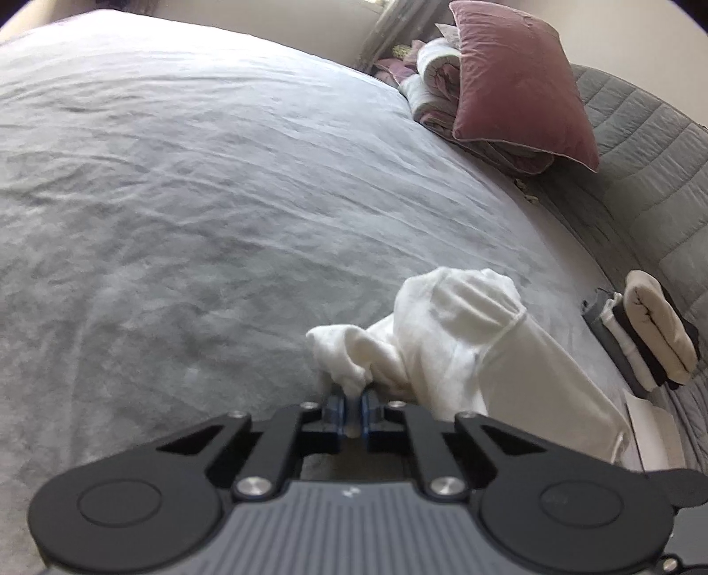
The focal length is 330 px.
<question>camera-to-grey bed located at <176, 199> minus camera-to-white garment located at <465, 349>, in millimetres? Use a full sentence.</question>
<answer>In this image, the grey bed located at <176, 199> is behind the white garment located at <465, 349> by roughly 42 mm.</answer>
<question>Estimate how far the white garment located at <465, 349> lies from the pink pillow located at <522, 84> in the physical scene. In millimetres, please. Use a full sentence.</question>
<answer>The distance of the pink pillow located at <522, 84> from the white garment located at <465, 349> is about 821 mm.</answer>
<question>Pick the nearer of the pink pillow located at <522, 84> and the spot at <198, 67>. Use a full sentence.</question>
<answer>Of the two, the pink pillow located at <522, 84> and the spot at <198, 67>, the one nearest the camera is the spot at <198, 67>.</answer>
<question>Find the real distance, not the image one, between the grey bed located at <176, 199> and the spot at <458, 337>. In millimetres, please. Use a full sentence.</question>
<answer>distance from the grey bed located at <176, 199> to the spot at <458, 337> is roughly 206 mm</answer>
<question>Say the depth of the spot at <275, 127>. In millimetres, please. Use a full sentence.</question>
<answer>The photo places the spot at <275, 127> at a depth of 360 mm.</answer>
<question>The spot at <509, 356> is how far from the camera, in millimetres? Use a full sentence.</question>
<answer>Seen from the camera, the spot at <509, 356> lies at a depth of 189 mm.</answer>
